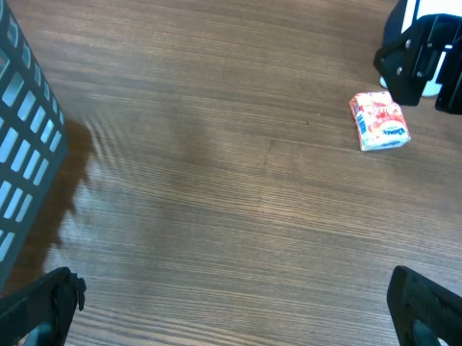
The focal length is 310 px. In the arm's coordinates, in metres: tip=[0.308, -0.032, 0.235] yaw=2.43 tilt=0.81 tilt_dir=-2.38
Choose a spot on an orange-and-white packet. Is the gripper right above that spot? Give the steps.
Orange-and-white packet: pixel (383, 133)
Going straight down, the gripper lands at: (207, 287)
Offset right in the picture ≈ 0.204 m
Offset up in the picture ≈ 0.174 m
Picture right, in the arm's axes = (cos(yaw), sin(yaw)) = (cos(2.43), sin(2.43)) = (-0.757, 0.653)
Picture up, in the arm's axes = (-sin(yaw), cos(yaw)) = (-0.653, -0.757)
Move = offset right * picture right + offset up * picture up = 0.204 * (-0.757, 0.653) + 0.174 * (-0.653, -0.757) = (-0.268, 0.001) m
New position = tip + move = (0.308, -0.032) + (-0.268, 0.001) = (0.040, -0.031) m
Length of the move = sqrt((-0.268)^2 + 0.001^2) = 0.268 m
Lined up (within 0.02 m)? 0.268 >= 0.02, so no
